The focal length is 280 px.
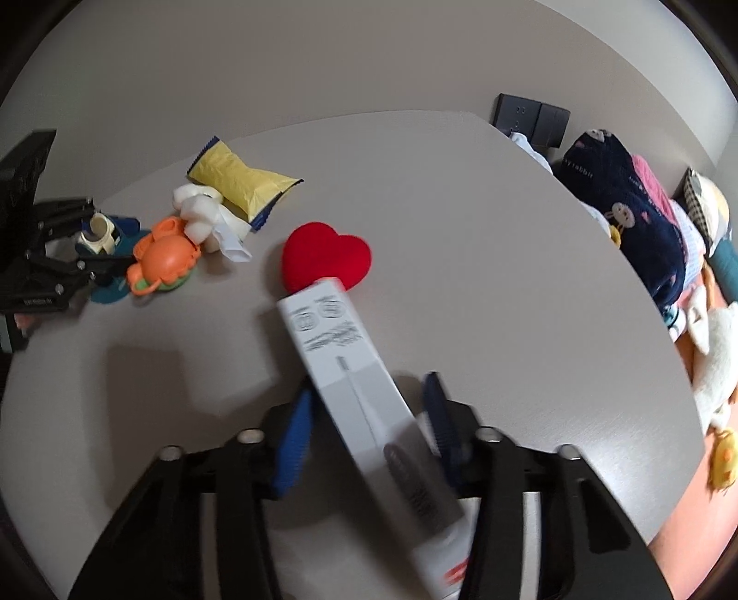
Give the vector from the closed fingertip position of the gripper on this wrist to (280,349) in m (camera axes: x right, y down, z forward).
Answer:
(-0.046, -0.018, 0.007)

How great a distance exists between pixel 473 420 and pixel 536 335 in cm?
8.5

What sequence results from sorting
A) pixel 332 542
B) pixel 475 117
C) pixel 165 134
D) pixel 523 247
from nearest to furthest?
pixel 332 542
pixel 523 247
pixel 165 134
pixel 475 117

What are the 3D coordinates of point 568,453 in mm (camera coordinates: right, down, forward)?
(61, 44, 64)

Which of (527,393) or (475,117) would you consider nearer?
(527,393)

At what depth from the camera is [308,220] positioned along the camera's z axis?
18.3 centimetres

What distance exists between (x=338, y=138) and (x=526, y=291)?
22.8 cm

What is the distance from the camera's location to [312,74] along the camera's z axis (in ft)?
0.734

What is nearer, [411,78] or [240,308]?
[240,308]

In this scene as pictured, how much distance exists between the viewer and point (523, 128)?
334mm

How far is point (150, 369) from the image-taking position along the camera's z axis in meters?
0.127

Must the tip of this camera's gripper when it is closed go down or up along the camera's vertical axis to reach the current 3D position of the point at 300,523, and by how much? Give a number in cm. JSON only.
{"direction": "down", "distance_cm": 5.5}

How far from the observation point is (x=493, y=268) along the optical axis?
0.164m

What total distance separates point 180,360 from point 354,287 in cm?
10.9

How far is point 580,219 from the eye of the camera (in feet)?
0.648

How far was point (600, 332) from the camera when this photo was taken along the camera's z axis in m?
0.141

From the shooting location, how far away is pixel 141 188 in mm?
227

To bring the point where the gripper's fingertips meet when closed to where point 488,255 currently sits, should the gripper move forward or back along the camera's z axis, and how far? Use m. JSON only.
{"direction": "forward", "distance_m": 0.040}

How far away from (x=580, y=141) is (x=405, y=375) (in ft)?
1.631

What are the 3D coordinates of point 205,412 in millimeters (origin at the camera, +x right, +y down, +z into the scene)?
(-82, 50, 118)

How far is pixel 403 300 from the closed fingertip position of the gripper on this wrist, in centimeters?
5.1

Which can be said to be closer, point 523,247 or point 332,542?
point 332,542

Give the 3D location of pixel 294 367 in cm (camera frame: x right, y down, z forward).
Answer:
(-3.7, 2.7, 13.2)

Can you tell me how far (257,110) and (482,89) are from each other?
0.971 feet

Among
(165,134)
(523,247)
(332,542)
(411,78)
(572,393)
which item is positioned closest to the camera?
(332,542)

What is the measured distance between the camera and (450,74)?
254 mm

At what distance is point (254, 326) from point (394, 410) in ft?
0.289
